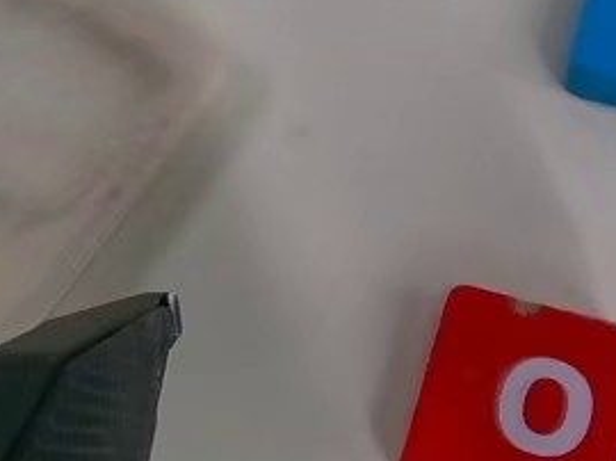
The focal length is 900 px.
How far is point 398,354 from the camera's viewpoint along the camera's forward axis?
143mm

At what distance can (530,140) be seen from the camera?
157 millimetres

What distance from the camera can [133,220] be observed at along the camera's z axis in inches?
6.14

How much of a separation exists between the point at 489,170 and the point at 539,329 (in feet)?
0.103

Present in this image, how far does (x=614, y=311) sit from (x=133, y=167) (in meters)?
0.085

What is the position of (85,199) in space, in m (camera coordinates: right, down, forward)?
(-0.037, -0.005, 0.158)

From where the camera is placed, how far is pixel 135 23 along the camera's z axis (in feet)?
0.565

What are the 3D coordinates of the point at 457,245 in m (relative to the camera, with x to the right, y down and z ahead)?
(0.025, 0.002, 0.150)

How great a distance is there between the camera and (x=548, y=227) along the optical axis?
5.89 inches

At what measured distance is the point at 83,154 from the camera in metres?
0.162

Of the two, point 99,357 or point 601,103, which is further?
point 601,103

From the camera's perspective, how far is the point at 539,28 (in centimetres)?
16.6

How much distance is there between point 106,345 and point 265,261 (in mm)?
68

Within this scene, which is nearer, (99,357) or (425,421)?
(99,357)

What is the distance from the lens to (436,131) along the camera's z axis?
0.159 m

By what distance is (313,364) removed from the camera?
14.3 centimetres

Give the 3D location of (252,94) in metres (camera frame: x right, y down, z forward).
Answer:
(-0.010, -0.024, 0.165)

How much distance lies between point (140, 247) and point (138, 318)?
62 millimetres

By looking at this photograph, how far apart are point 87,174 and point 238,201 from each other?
2.6 centimetres

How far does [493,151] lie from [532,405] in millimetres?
46

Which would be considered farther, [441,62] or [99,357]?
[441,62]
